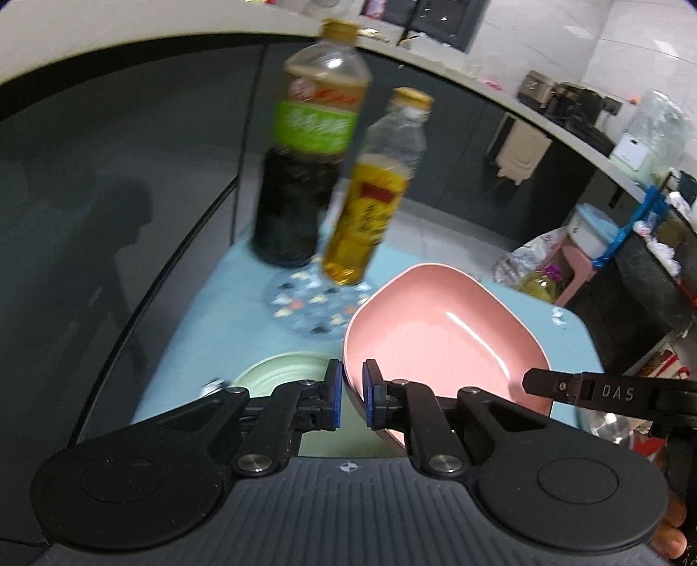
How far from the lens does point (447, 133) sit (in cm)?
124.8

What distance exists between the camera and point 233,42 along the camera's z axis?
1.093 feet

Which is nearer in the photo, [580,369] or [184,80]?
[184,80]

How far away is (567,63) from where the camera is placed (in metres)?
1.264

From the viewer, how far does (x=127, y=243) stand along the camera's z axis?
29.5cm

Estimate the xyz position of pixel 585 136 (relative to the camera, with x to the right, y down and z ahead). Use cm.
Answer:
(94.0, -61.4, 93.1)

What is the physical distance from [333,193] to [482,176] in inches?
51.34

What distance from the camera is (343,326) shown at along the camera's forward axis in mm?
321

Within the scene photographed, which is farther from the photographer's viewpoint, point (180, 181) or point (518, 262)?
point (518, 262)

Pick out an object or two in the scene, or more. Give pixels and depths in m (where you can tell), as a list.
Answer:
- green plate (283, 370): 0.260 m
- oil bottle (375, 196): 0.284 m
- dark sauce bottle (301, 174): 0.278 m
- patterned glass plate (314, 309)

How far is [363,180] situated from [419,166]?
1233 mm

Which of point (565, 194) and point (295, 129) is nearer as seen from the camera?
point (295, 129)

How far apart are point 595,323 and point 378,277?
94.0 cm

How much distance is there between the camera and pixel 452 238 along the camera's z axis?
157.1 cm

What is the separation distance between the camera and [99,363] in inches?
10.80

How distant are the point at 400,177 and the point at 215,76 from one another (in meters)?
0.303

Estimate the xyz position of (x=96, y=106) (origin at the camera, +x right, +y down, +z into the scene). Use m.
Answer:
(-0.194, -0.142, 0.163)

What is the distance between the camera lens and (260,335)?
284mm
